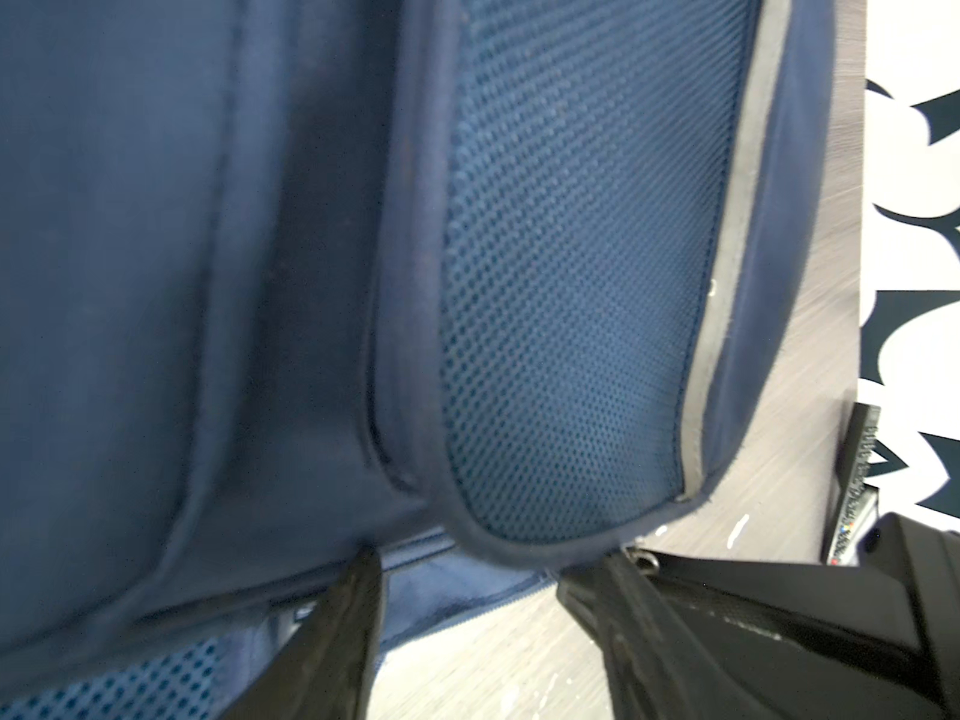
1. how far from the grey reflective strip at pixel (753, 141) are the gripper tips right now
Report lengths in inches.
4.5 inches
